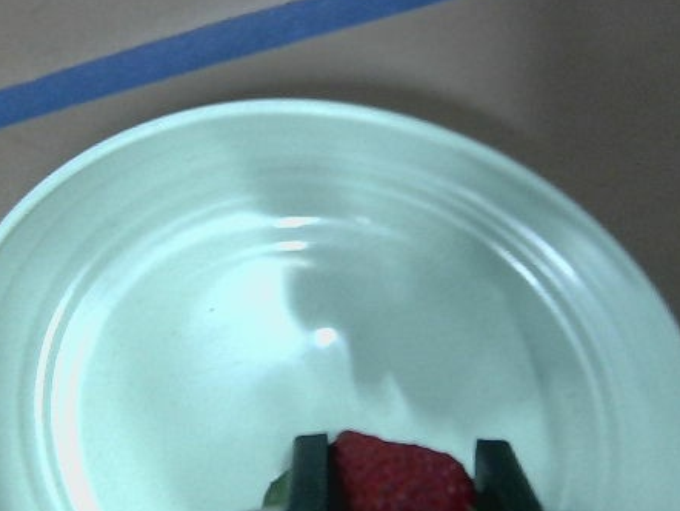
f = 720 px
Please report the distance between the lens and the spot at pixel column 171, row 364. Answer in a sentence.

The picture puts the spot at pixel column 171, row 364 at a depth of 199 millimetres.

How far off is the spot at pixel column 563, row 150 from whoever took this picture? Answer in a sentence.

The depth at the spot at pixel column 563, row 150 is 178 millimetres.

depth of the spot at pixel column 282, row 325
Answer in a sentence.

The estimated depth of the spot at pixel column 282, row 325 from the camera is 193 millimetres.

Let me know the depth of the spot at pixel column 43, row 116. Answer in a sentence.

The camera is separated from the spot at pixel column 43, row 116 by 192 millimetres.

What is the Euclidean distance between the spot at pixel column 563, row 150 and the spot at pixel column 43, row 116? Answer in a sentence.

A string stretched from the spot at pixel column 563, row 150 to the spot at pixel column 43, row 116 would measure 135 millimetres.

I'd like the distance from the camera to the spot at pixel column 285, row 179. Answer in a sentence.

In camera coordinates, the spot at pixel column 285, row 179 has a depth of 177 millimetres.

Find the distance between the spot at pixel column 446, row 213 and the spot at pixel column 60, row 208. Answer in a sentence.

From the spot at pixel column 446, row 213 to the spot at pixel column 60, row 208 it is 94 millimetres.

